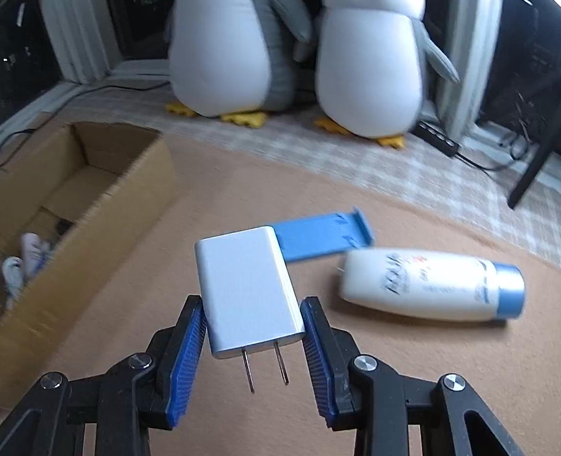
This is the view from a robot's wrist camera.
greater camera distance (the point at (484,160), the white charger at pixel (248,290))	The point at (484,160).
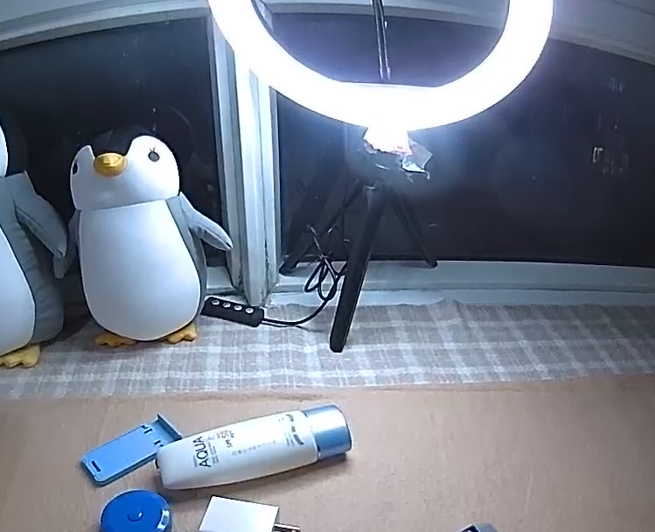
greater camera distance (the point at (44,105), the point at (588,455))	The point at (44,105).
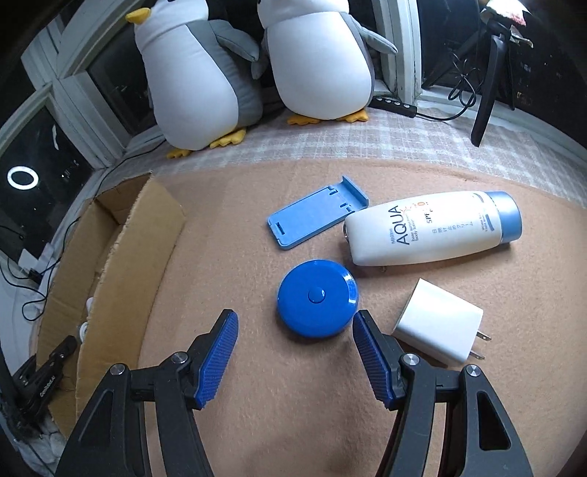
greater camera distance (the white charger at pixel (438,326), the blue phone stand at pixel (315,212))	The blue phone stand.
